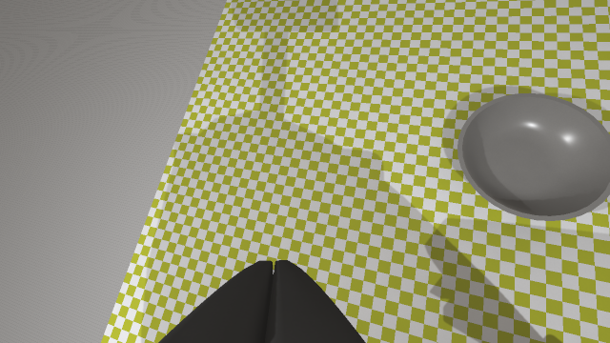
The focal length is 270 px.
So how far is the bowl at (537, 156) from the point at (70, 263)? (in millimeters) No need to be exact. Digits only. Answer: 1416
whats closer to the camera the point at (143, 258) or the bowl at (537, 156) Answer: bowl at (537, 156)
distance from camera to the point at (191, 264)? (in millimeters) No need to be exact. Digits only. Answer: 229
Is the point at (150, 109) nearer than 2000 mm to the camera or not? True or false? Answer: true
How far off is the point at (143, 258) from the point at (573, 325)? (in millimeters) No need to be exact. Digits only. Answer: 318
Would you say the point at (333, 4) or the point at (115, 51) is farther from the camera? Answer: point at (115, 51)
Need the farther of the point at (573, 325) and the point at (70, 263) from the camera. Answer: point at (70, 263)
